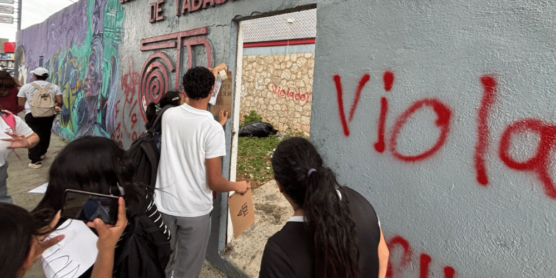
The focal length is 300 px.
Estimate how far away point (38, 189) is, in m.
1.440
